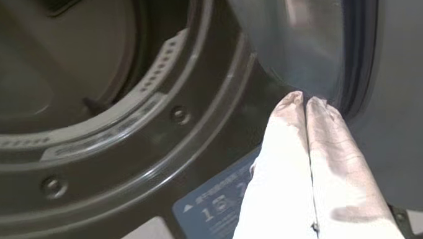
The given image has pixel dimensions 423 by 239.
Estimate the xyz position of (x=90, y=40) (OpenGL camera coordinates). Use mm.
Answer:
(-298, 199, -1087)

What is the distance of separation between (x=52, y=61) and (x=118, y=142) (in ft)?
2.12

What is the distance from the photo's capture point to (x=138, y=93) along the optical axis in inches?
20.57

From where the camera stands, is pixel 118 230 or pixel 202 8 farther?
pixel 202 8

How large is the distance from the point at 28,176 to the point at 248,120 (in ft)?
0.87

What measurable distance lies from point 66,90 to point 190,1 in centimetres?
64.0

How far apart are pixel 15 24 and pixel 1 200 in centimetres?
69.2

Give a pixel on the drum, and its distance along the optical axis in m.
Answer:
(7, 32), 1.020 m

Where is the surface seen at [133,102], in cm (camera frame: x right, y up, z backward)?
(-9.3, 2.1, -52.1)

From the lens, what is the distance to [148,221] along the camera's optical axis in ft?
1.61

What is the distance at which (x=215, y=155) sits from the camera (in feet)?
1.73

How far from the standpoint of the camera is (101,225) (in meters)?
0.47

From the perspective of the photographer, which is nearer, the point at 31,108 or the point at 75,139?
the point at 75,139

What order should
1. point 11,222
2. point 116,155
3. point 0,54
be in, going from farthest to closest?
point 0,54 > point 116,155 > point 11,222

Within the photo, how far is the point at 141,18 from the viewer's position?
3.705ft

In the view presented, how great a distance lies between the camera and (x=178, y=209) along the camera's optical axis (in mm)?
506

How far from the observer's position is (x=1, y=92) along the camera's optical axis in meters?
1.02

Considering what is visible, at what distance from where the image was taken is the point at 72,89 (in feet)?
3.56
